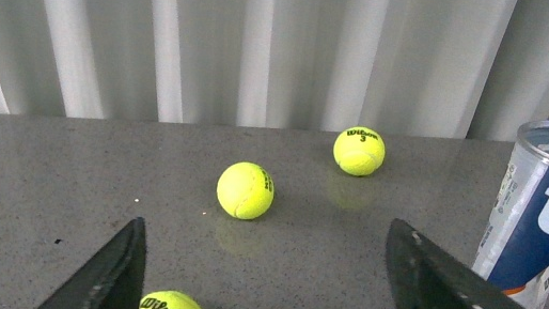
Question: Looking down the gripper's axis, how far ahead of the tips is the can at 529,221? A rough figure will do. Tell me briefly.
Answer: Estimated 142 millimeters.

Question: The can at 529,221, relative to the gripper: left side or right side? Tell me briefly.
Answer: I'm going with right.

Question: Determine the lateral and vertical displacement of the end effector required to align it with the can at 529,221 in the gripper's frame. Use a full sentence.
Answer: Move the gripper 196 millimeters to the right and 115 millimeters down.

